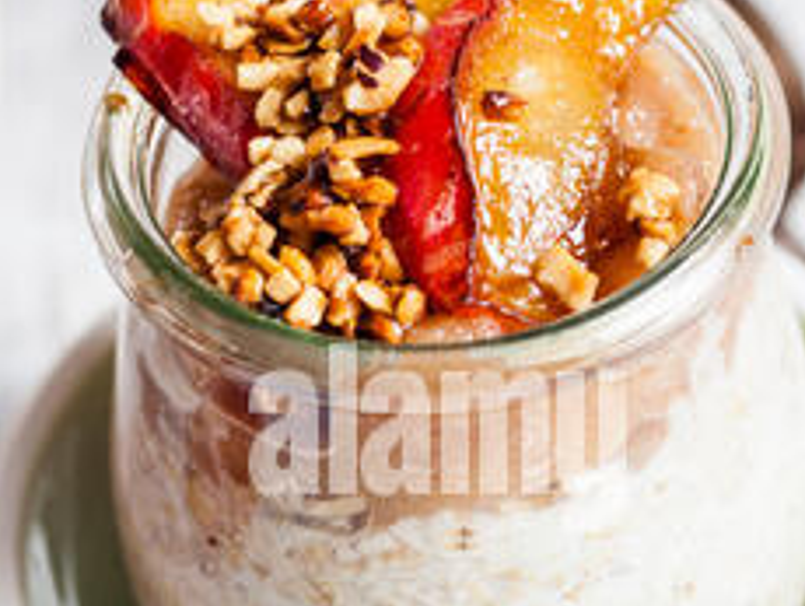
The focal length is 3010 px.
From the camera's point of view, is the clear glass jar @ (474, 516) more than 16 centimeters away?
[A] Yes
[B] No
[A] Yes
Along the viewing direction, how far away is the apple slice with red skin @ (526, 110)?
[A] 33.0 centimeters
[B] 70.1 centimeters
[A] 33.0 centimeters
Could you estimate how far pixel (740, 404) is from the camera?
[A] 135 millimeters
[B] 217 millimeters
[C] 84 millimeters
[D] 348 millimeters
[D] 348 millimeters
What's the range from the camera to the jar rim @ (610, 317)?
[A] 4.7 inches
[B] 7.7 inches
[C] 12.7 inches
[C] 12.7 inches
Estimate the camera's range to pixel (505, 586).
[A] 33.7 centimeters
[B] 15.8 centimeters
[A] 33.7 centimeters
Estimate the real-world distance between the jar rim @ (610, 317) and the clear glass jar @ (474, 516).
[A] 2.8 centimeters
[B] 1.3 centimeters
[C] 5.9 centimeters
[A] 2.8 centimeters
